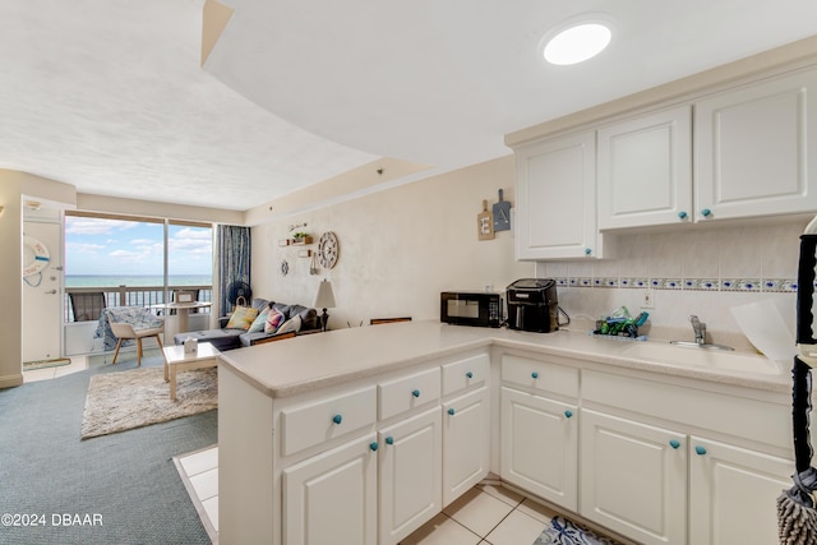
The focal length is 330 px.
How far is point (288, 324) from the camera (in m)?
4.098
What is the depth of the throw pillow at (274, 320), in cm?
473.8
